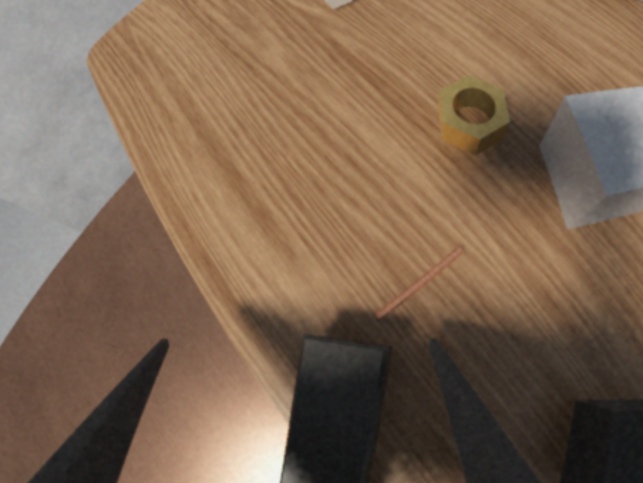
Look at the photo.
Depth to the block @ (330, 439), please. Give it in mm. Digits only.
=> 107
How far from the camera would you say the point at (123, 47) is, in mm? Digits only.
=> 216
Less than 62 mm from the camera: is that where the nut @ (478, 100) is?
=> No.
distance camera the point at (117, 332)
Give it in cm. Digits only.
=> 16.3
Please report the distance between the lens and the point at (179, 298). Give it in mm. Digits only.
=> 159
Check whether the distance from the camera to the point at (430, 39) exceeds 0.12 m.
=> Yes.
